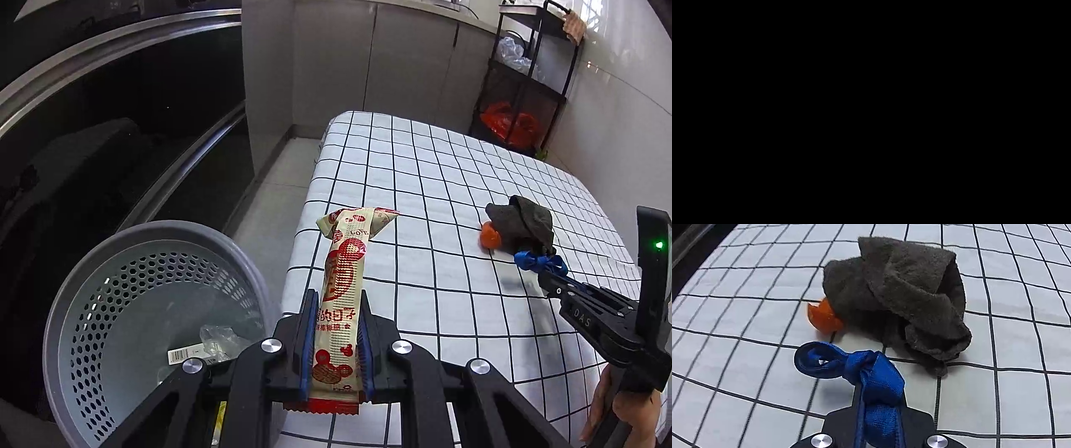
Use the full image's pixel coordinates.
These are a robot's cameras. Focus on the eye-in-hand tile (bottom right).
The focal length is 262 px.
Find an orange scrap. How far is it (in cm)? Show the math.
Pixel: (823, 316)
Edges: (813, 303), (835, 334)
Apparent size = sqrt((835 - 813)^2 + (334 - 303)^2) = 38 px
Actual size ≈ 2.7 cm
Depth = focal length * actual size / apparent size = 262 * 2.7 / 38 = 18.6 cm
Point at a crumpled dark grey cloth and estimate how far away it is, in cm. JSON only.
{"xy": [906, 297], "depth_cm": 13.6}
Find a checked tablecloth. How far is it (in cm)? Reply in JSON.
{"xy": [1046, 339], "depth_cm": 17.1}
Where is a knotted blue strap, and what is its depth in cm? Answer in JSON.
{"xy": [872, 369], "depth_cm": 11.1}
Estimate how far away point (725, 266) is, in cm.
26.6
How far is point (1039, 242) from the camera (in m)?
0.257
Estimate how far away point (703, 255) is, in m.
0.594
